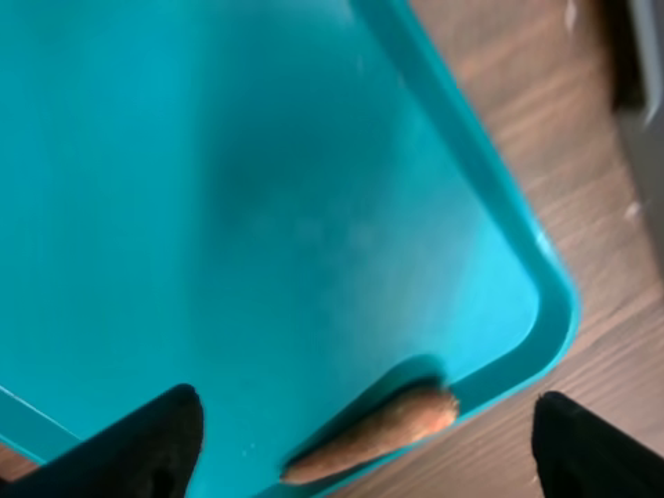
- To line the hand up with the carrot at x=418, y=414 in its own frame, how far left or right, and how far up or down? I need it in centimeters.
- Go 2.8 centimeters right and 12.1 centimeters down.
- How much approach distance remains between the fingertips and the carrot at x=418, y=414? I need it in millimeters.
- Still 115 millimeters.
